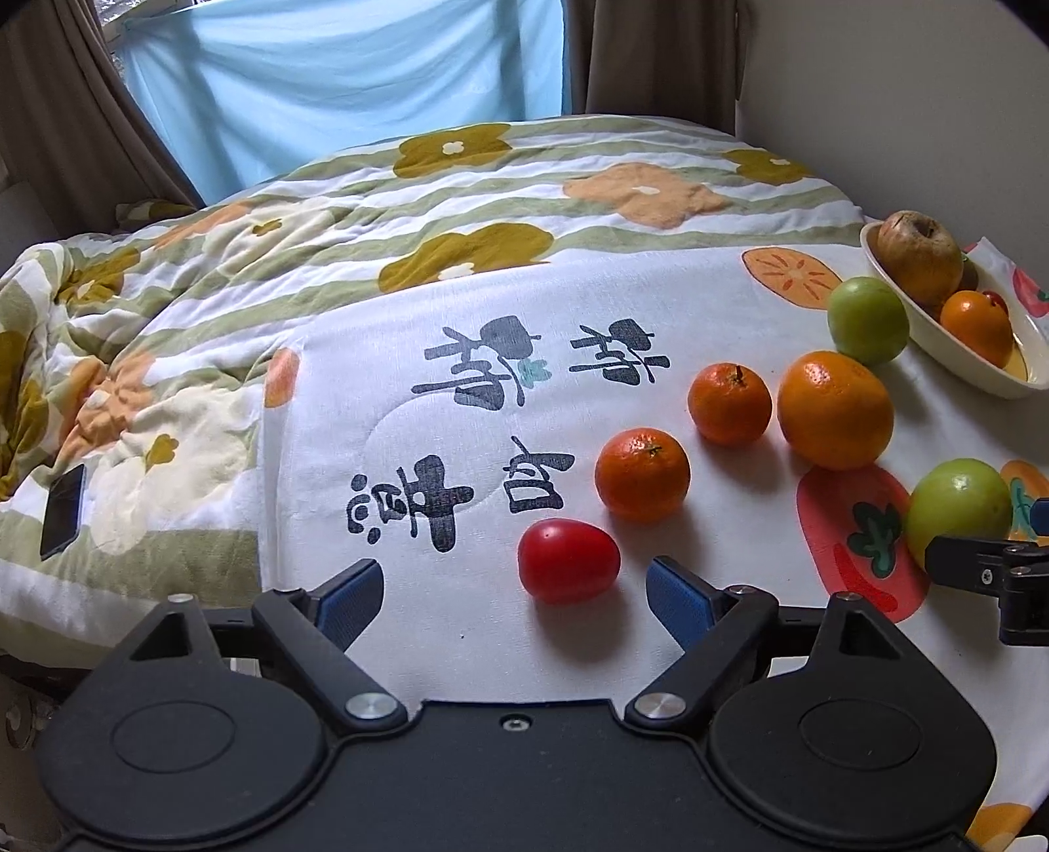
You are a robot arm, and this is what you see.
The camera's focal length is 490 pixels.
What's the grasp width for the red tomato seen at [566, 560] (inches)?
1.4 inches or so.
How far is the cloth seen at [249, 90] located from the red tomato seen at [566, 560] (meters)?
approx 1.567 meters
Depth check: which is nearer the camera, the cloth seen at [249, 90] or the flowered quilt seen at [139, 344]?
It's the flowered quilt.
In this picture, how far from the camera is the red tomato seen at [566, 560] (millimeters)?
Maybe 158 millimeters.
